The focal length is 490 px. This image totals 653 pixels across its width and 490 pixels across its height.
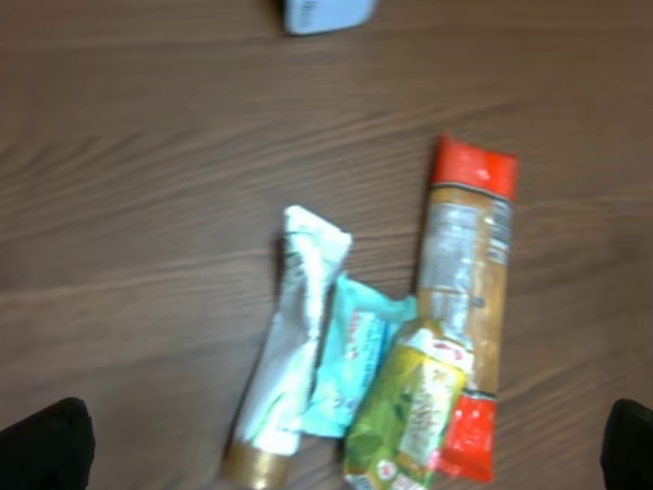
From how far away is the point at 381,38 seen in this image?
1.695 feet

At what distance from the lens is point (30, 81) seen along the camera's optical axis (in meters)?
0.422

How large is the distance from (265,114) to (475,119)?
222 millimetres

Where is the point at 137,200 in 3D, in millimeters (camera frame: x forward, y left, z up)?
(414, 159, 38)

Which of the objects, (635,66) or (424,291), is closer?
(424,291)

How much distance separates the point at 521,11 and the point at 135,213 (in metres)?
0.494

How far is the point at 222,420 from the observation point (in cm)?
38.2

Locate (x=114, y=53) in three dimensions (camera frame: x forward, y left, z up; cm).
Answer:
(44.6, 19.1, 17.3)

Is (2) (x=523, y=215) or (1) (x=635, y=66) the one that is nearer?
(2) (x=523, y=215)

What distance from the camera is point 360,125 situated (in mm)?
482

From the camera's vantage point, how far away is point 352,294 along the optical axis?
41.1cm

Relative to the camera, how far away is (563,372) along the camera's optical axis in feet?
1.502

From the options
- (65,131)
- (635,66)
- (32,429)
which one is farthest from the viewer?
(635,66)

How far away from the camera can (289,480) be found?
38.1 centimetres

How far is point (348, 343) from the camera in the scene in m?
0.388

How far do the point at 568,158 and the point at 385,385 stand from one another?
13.45 inches

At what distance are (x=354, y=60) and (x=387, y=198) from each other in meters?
0.151

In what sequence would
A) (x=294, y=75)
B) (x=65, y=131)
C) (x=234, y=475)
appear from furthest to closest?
1. (x=294, y=75)
2. (x=65, y=131)
3. (x=234, y=475)

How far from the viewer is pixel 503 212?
0.451m

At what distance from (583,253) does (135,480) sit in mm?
464

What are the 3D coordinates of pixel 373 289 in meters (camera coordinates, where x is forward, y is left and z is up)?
(0.424, -0.041, -0.039)

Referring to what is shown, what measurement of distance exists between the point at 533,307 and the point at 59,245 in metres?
0.428

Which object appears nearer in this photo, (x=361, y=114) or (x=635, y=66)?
(x=361, y=114)
